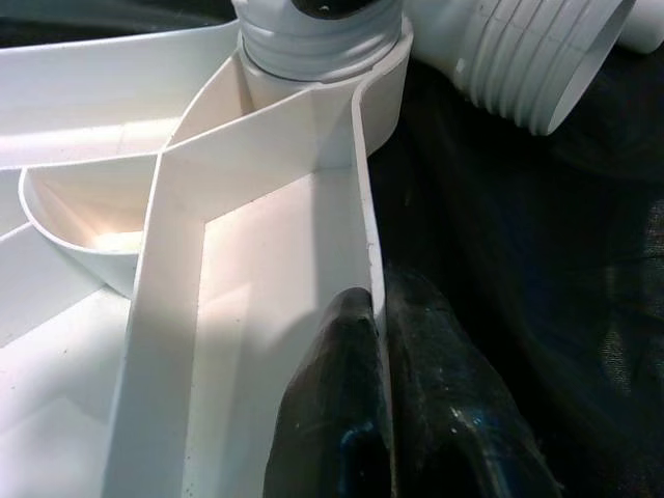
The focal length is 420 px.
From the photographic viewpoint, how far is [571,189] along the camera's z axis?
153 mm

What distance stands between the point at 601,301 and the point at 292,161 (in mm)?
117

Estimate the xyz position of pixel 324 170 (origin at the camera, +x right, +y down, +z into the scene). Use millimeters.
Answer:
(-5, -31, 167)

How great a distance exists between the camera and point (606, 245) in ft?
0.468

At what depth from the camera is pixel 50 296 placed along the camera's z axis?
14.7 centimetres

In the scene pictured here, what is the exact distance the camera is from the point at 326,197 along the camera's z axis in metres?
0.159

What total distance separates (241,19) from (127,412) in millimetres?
115

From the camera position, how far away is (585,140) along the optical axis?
16.4cm

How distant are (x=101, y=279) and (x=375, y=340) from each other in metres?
0.126

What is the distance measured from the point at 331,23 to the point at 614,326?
125mm

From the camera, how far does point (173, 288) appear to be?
132mm

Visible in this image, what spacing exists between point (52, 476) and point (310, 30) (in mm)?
149

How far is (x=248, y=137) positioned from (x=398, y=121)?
58 mm

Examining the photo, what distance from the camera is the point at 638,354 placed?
12.3cm

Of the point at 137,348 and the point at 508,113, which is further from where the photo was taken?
the point at 508,113

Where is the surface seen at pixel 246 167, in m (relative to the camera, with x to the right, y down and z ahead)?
(-0.033, -0.030, 0.156)

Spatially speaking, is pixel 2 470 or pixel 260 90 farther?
pixel 260 90

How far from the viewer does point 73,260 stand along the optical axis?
5.57 inches

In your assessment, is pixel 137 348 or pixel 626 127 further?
pixel 626 127

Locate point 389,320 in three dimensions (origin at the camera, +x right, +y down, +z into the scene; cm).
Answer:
(1.0, 1.3, 7.5)

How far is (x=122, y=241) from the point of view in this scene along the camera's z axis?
0.166 m
